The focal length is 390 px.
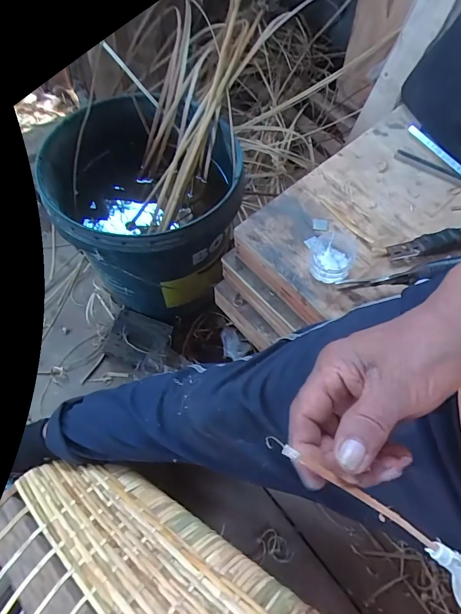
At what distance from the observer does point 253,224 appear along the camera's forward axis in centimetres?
53.1

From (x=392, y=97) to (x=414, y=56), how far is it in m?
0.074

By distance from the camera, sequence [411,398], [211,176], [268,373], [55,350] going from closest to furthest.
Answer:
[411,398] < [268,373] < [211,176] < [55,350]

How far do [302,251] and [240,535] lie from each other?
467 millimetres

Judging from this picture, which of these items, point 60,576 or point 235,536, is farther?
point 235,536

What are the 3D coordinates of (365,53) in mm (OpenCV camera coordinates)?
(314, -590, 900)

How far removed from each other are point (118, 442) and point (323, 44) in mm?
1176

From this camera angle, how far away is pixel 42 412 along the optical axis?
0.731 m

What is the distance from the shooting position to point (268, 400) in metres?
0.405

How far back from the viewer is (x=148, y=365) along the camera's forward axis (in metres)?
0.709

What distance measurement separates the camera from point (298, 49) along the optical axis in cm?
110.9

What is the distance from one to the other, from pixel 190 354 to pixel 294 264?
14.14 inches

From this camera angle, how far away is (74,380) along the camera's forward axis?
2.449ft

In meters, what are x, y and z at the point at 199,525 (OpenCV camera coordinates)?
(-0.038, 0.272, 0.481)

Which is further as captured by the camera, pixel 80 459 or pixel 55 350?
pixel 55 350

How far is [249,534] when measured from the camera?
2.073 ft

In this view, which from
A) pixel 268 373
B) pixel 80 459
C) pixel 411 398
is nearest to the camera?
pixel 411 398

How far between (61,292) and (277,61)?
871mm

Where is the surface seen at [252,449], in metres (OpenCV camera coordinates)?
(0.023, 0.155, 0.421)

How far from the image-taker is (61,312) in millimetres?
816

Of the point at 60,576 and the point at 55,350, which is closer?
the point at 60,576

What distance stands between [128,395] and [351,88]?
93.2cm

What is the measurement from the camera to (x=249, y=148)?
96.4 cm
